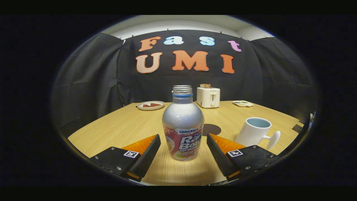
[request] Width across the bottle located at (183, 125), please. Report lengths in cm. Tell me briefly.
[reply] A gripper closing on the bottle located at (183, 125) needs an opening of about 6.4 cm.
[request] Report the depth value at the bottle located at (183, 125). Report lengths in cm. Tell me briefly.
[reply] In this image, the depth of the bottle located at (183, 125) is roughly 12.3 cm.
